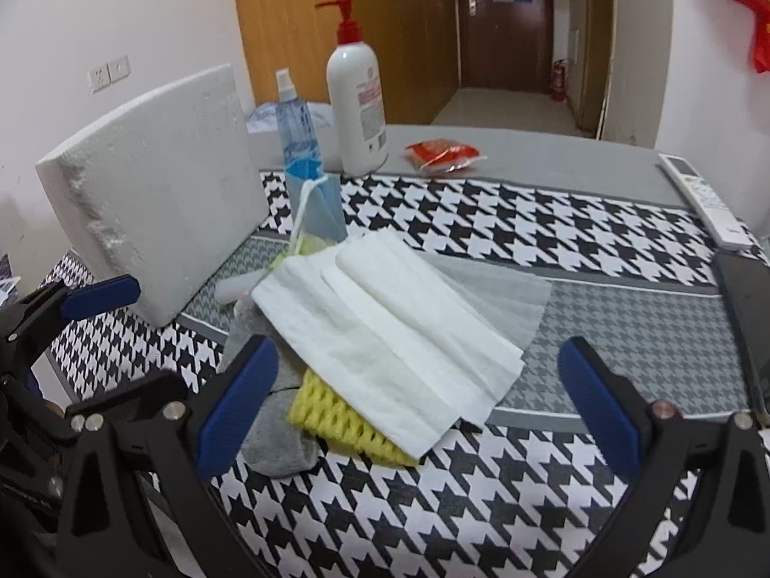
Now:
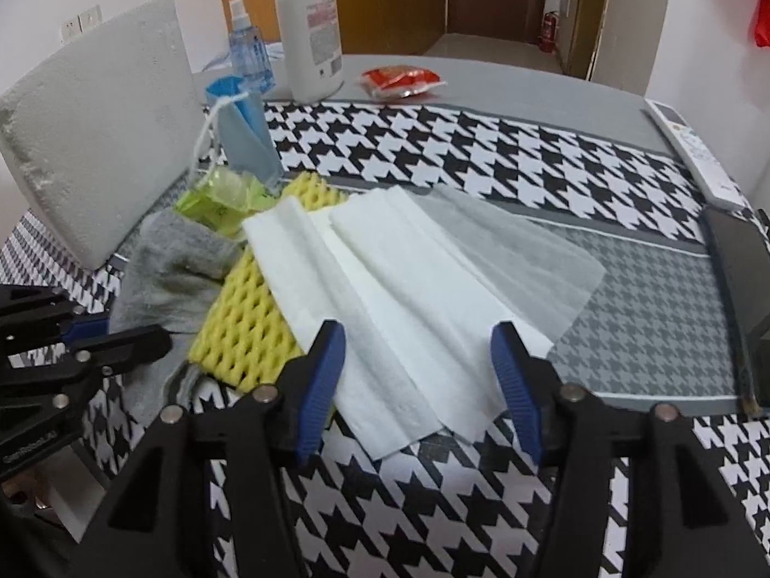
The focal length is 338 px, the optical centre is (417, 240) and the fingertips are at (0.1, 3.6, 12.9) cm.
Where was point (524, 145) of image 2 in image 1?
[558, 213]
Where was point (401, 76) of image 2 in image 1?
[445, 152]
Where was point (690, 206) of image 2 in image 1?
[703, 253]
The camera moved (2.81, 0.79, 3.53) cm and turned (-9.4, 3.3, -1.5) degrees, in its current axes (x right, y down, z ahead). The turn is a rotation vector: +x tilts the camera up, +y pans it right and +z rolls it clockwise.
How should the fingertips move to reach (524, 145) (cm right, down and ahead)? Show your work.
Same point in image 1: (558, 213)
Lens distortion: too large to triangulate
Estimated depth ~ 25.6 cm
Right of the camera ~ 8.7 cm
Down from the camera ~ -7.7 cm
From the fingertips = (right, down, depth) - fingertips = (8.7, -7.7, 25.6) - (0.1, 3.6, 12.9) = (8.6, -11.3, 12.7) cm
Between the fingers? no
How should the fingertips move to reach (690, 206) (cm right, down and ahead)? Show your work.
Same point in image 1: (703, 253)
Lens distortion: too large to triangulate
Estimated depth ~ 20.7 cm
Right of the camera ~ 22.2 cm
Down from the camera ~ -2.8 cm
From the fingertips = (right, down, depth) - fingertips = (22.2, -2.8, 20.7) - (0.1, 3.6, 12.9) = (22.1, -6.4, 7.8) cm
Between the fingers? no
